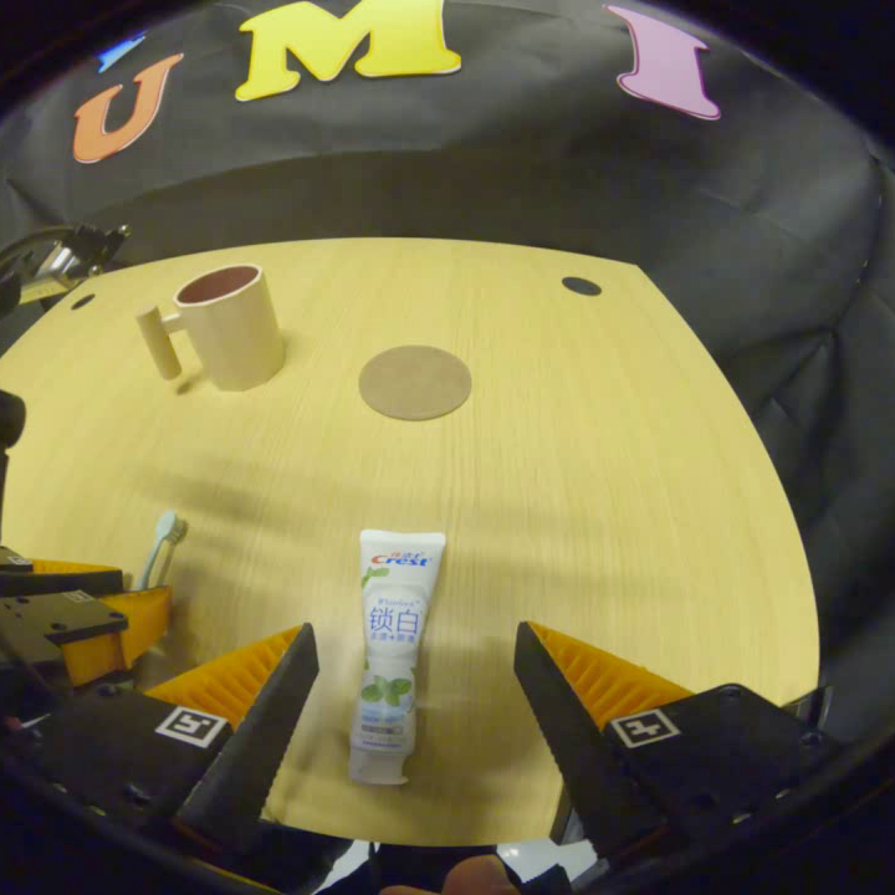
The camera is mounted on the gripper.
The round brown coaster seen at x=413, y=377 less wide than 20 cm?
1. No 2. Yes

2

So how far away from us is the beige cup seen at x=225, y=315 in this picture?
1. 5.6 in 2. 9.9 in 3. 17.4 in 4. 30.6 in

2

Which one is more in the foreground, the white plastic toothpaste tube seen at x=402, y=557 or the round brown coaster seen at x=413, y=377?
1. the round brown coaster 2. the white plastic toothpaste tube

2

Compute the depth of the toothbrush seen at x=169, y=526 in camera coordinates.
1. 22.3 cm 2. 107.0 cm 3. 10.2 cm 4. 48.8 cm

1

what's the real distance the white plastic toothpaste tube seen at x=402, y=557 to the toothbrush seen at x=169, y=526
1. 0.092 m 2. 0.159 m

2

